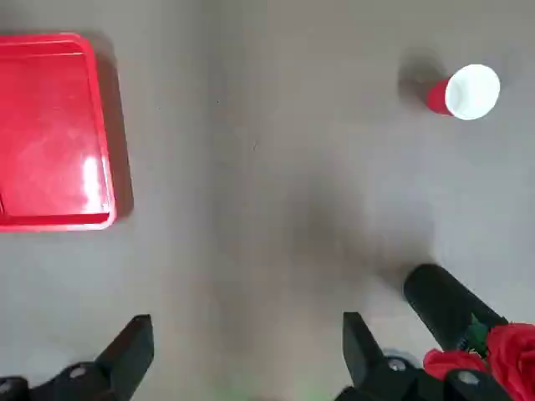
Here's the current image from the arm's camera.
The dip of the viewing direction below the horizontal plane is 77°.
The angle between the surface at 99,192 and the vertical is 89°.
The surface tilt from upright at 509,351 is 3°.
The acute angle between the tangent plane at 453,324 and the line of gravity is 3°.
